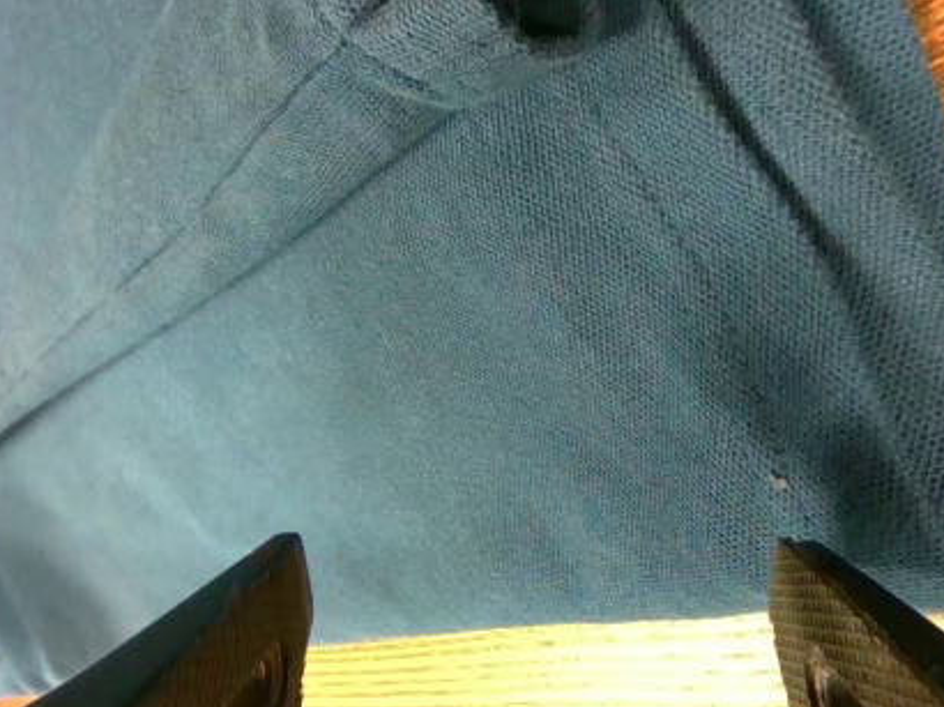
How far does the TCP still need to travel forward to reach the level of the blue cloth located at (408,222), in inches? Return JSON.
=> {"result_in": 2.3}
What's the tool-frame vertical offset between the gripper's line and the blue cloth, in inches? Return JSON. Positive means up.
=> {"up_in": 1.1}
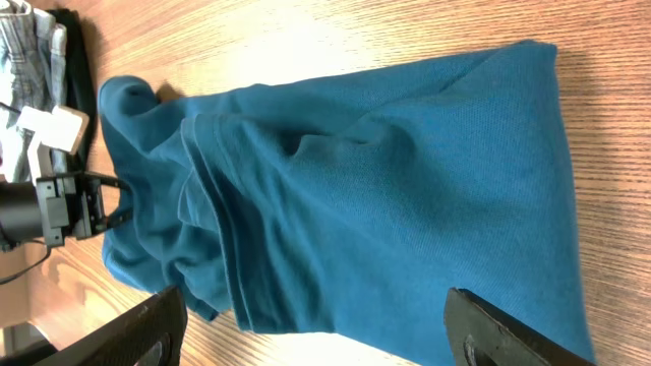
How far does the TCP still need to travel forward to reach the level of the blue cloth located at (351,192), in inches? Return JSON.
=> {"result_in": 3.9}
